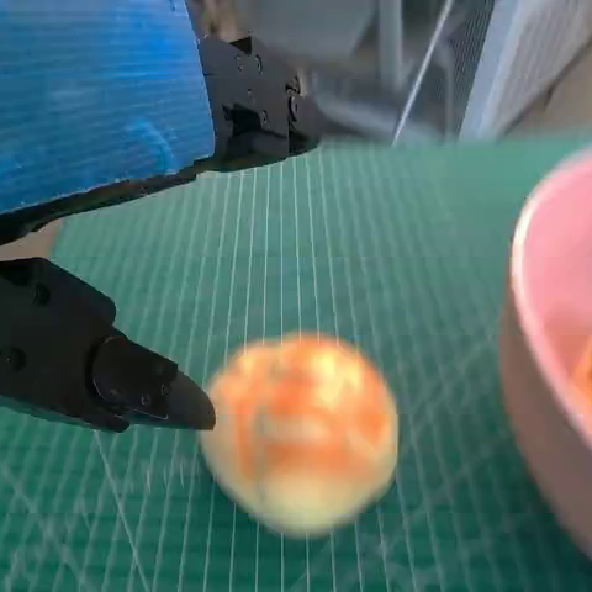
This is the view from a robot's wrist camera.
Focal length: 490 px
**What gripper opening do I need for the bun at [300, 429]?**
I'd estimate 7.4 centimeters.

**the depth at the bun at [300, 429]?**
Close to 16.8 centimeters.

